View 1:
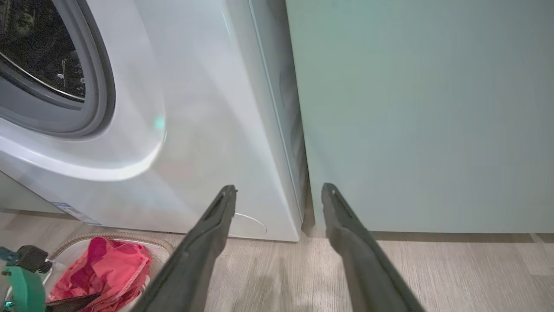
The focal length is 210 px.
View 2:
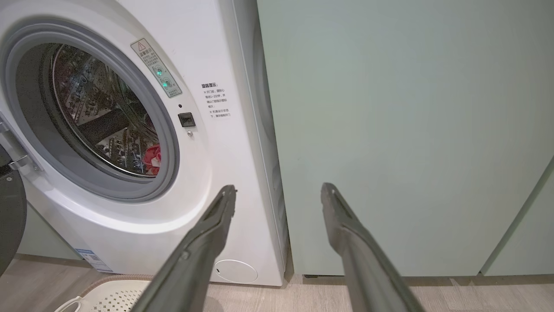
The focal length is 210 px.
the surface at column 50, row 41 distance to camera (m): 0.28
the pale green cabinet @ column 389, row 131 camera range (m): 0.29
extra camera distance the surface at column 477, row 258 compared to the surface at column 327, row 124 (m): 0.12
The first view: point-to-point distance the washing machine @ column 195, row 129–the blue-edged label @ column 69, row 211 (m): 0.57
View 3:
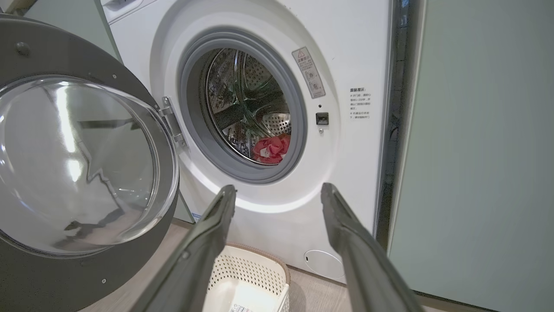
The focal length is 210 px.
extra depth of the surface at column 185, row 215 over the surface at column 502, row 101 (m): 0.55
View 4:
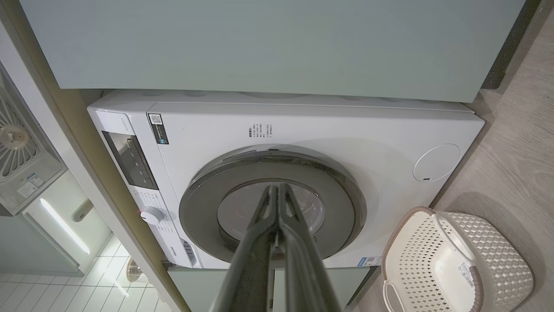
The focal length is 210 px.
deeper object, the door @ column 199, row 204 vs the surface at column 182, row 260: surface at column 182, row 260
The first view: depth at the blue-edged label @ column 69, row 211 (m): 0.53
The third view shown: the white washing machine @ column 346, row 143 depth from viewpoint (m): 0.36
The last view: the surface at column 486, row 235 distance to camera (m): 0.39
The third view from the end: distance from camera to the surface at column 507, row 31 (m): 0.21
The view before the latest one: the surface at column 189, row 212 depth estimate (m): 0.77
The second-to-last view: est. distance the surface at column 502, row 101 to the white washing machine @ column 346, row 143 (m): 0.20
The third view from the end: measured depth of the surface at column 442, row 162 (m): 0.31
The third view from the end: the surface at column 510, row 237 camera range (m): 0.37
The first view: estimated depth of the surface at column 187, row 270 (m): 0.06
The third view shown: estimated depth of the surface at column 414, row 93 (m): 0.29
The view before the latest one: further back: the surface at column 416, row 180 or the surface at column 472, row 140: surface at column 416, row 180
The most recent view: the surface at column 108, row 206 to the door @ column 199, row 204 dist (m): 0.25
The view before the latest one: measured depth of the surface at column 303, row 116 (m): 0.39
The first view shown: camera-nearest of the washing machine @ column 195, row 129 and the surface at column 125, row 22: surface at column 125, row 22
